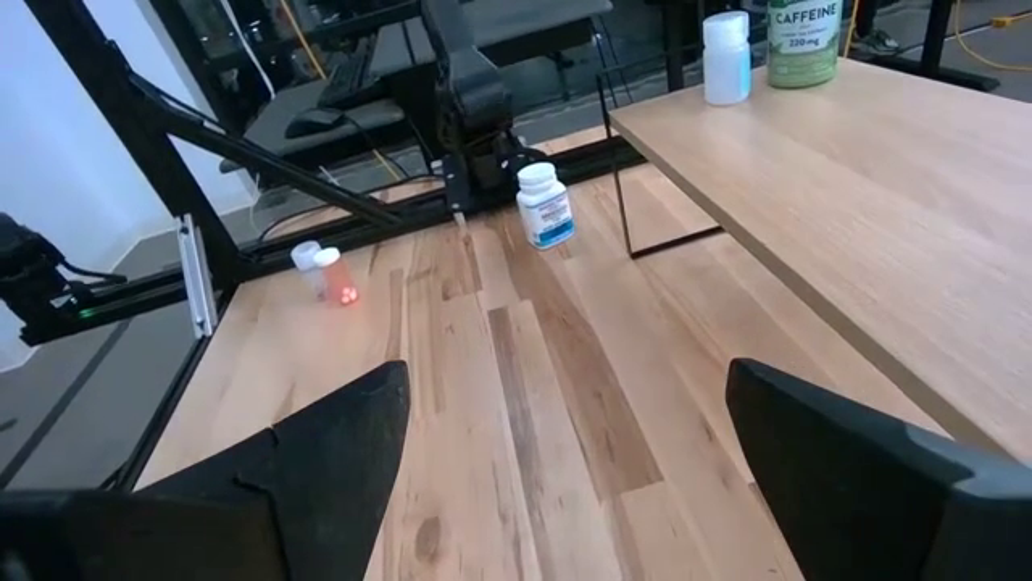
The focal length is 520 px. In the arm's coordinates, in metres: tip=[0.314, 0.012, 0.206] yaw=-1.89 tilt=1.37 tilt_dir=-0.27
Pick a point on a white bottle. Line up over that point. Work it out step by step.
White bottle: at (545, 205)
Spot straight below the gripper: below the image
Gap right in the image ≈ -0.025 m
Gap up in the image ≈ 0.424 m
Image right, in the arm's axes = (cos(yaw), sin(yaw)) = (cos(-1.89), sin(-1.89)) = (-0.314, -0.949)
Image up, in the arm's axes = (-sin(yaw), cos(yaw)) = (0.949, -0.314)
Move = gap right × image right + gap up × image up = -0.025 × (-0.314, -0.949) + 0.424 × (0.949, -0.314) = (0.410, -0.109) m
New position = tip + move = (0.314, 0.012) + (0.410, -0.109) = (0.724, -0.097) m
Length of the move = √(0.410² + (-0.109)²) = 0.424 m
Lined up already (within 0.02 m)? 0.424 ≥ 0.02, so no
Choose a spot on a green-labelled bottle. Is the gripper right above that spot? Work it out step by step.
Green-labelled bottle: at (802, 42)
Spot straight below the gripper: below the image
Gap right in the image ≈ 0.189 m
Gap up in the image ≈ 0.332 m
Image right, in the arm's axes = (cos(yaw), sin(yaw)) = (cos(-1.89), sin(-1.89)) = (-0.314, -0.949)
Image up, in the arm's axes = (-sin(yaw), cos(yaw)) = (0.949, -0.314)
Move = gap right × image right + gap up × image up = 0.189 × (-0.314, -0.949) + 0.332 × (0.949, -0.314) = (0.256, -0.284) m
New position = tip + move = (0.314, 0.012) + (0.256, -0.284) = (0.570, -0.272) m
Length of the move = √(0.256² + (-0.284)²) = 0.382 m
Lined up (within 0.02 m)? 0.382 ≥ 0.02, so no
